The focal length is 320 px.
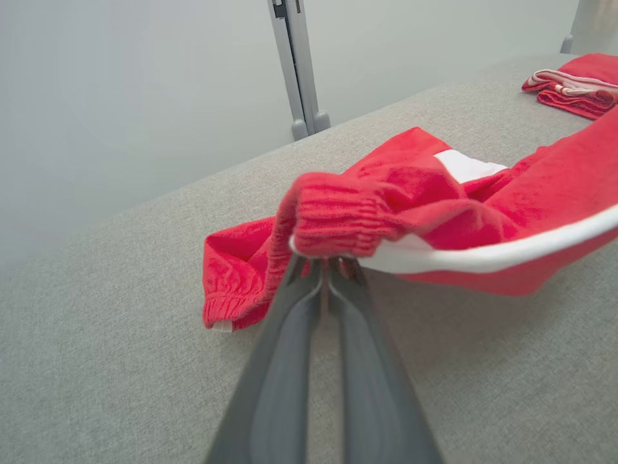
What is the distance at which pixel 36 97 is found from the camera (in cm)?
53.9

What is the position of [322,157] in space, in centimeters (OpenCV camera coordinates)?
(1.7, -9.4, 39.5)

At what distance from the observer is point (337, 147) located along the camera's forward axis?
1.337 feet

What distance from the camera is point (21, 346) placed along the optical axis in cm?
26.5

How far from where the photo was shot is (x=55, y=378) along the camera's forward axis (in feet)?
0.77

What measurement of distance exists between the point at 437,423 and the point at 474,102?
1.399 feet

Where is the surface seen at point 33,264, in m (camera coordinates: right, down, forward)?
(-0.312, 0.037, 0.351)

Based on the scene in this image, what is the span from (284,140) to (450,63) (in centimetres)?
57.5

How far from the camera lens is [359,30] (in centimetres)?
74.1

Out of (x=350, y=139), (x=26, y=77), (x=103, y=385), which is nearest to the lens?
(x=103, y=385)

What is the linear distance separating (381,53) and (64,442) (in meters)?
0.92

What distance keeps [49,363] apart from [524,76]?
706 mm

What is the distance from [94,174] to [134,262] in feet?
1.54

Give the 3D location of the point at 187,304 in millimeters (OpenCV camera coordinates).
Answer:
(-100, 60, 261)

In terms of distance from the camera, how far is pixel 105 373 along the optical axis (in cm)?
23.1

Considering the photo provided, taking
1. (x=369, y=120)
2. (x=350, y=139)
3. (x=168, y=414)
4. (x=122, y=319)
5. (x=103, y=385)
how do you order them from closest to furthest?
(x=168, y=414), (x=103, y=385), (x=122, y=319), (x=350, y=139), (x=369, y=120)

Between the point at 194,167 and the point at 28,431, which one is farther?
the point at 194,167

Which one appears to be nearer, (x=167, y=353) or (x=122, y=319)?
(x=167, y=353)

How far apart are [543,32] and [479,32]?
34.2 centimetres

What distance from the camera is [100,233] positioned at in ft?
1.21

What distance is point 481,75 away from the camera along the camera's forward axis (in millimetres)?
534

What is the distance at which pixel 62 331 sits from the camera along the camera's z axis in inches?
10.50

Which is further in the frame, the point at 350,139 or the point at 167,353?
the point at 350,139
